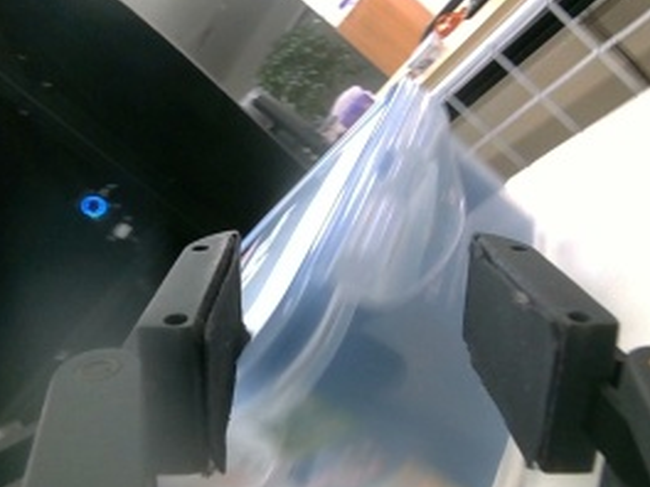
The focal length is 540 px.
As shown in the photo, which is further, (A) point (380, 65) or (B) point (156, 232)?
(A) point (380, 65)

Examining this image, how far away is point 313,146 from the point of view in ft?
6.585

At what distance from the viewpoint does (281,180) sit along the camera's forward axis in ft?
4.652

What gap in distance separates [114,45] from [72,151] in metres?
0.325

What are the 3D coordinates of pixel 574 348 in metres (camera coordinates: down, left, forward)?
(0.013, -0.032, 0.069)

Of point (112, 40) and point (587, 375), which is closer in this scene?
point (587, 375)

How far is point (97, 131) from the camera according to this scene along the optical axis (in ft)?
4.759

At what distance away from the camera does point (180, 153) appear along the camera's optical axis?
144.7 centimetres

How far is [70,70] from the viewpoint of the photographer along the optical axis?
54.73 inches

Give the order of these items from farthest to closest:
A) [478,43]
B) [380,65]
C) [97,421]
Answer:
[380,65], [478,43], [97,421]

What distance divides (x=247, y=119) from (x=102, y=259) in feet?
1.827

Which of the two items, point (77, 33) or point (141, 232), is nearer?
point (77, 33)

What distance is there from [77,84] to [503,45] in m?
1.091

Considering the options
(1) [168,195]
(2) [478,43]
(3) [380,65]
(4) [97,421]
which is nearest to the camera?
(4) [97,421]

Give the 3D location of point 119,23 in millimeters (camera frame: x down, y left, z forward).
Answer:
(-541, 505, 1292)

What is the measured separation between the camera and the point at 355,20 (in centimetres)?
361.2

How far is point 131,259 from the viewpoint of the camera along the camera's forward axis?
1493 millimetres

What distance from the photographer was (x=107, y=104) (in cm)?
142.1

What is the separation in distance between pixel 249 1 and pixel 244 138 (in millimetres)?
2893

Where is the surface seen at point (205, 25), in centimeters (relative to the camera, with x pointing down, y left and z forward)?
(-159.4, 87.5, 387.6)

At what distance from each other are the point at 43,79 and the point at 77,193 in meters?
0.317

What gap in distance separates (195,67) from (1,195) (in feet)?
1.988

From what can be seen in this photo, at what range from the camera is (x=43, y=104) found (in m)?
1.400
